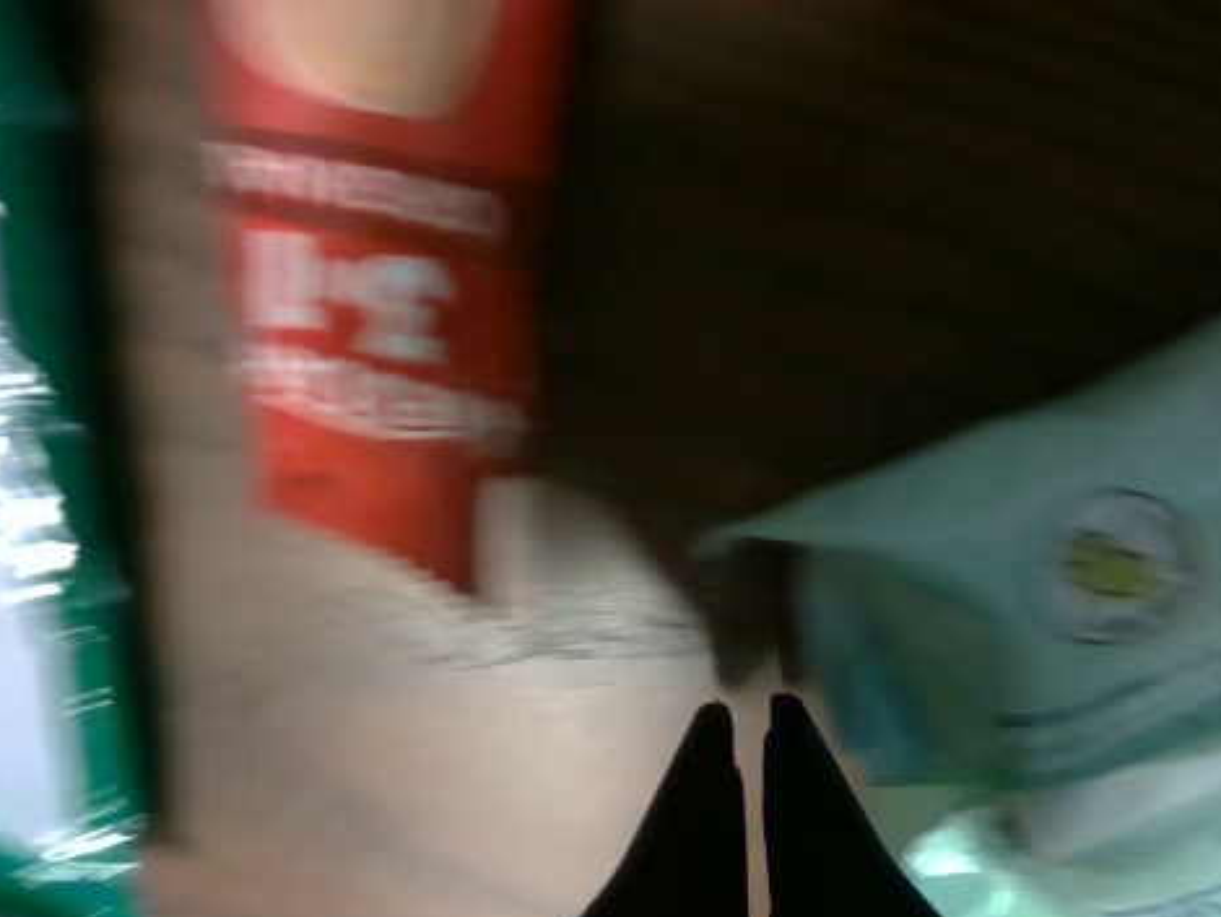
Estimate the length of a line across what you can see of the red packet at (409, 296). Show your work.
True size ≈ 2.6 cm
Edges: (237, 296), (531, 296)
Apparent size = 531 − 237 = 294 px
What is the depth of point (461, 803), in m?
0.113
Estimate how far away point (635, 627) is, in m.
0.101
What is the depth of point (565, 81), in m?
0.076
